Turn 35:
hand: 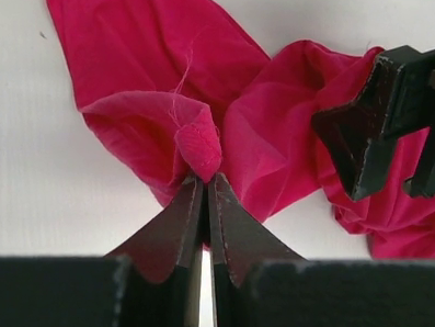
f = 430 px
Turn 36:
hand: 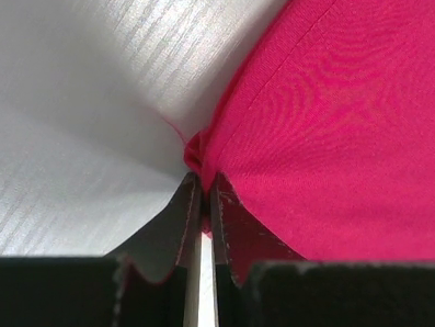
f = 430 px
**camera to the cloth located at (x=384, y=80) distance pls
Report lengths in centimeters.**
16.0 centimetres.

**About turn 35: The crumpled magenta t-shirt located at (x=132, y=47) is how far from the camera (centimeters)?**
35.3 centimetres, roughly.

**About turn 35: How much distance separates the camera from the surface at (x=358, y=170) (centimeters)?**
26.8 centimetres.

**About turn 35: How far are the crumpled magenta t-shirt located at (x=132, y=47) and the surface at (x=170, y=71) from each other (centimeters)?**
~3.7 centimetres

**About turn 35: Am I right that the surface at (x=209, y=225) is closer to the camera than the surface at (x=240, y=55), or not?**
yes

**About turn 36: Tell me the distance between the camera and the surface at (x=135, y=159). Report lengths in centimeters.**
Around 14.4 centimetres.

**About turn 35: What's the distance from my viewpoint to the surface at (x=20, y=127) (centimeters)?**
Around 35.2 centimetres.

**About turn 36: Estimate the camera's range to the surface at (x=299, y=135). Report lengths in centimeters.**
Maybe 15.7 centimetres.

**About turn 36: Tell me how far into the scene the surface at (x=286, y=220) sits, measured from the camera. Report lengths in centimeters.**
I'd say 17.9 centimetres.

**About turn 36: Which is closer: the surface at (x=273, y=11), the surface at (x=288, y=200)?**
Should be the surface at (x=273, y=11).

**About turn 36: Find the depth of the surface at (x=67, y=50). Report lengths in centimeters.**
That's 11.6 centimetres.

